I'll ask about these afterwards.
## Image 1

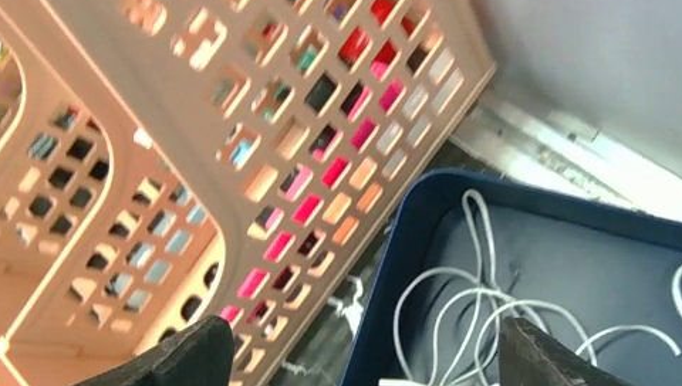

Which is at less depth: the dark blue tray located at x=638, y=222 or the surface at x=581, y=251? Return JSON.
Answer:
{"value": "dark blue tray located at x=638, y=222"}
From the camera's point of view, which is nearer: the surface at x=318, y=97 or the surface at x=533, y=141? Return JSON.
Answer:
{"value": "surface at x=318, y=97"}
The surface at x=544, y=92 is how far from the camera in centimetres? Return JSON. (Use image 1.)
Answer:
{"value_cm": 32.6}
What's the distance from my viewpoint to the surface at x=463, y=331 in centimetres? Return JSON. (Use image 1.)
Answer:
{"value_cm": 29.2}
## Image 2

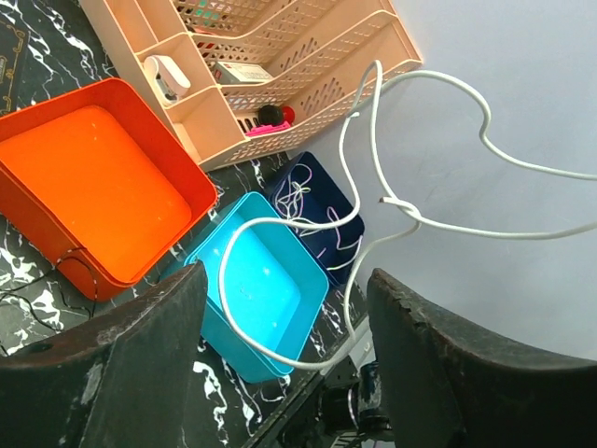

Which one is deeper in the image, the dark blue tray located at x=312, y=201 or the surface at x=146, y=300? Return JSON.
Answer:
{"value": "dark blue tray located at x=312, y=201"}
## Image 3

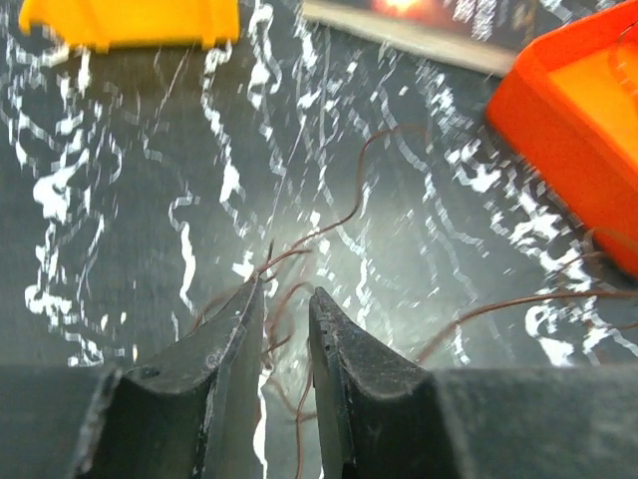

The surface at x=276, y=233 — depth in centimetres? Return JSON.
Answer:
{"value_cm": 29.9}
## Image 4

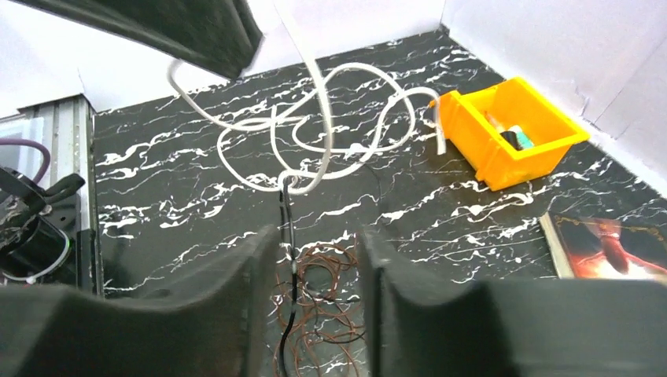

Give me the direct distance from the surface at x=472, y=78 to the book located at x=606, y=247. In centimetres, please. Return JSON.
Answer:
{"value_cm": 37.1}
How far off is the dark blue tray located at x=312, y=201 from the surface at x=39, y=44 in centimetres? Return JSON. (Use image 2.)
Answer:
{"value_cm": 46.5}
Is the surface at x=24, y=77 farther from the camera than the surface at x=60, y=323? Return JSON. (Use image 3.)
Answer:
{"value": true}
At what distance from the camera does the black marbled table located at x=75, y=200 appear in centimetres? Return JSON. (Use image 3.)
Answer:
{"value_cm": 29.3}
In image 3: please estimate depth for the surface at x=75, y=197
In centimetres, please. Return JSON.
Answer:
{"value_cm": 29.4}
